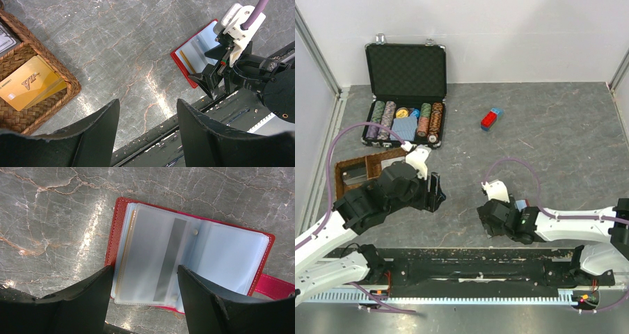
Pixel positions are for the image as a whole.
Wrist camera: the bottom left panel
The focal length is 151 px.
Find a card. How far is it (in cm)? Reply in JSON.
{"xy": [153, 254], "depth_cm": 13.6}
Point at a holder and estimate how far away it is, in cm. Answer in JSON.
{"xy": [222, 254], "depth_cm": 13.8}
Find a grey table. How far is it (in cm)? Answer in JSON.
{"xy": [52, 219], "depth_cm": 14.6}
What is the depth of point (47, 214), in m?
0.145
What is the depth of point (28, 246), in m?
0.151
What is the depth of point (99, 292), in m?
0.104
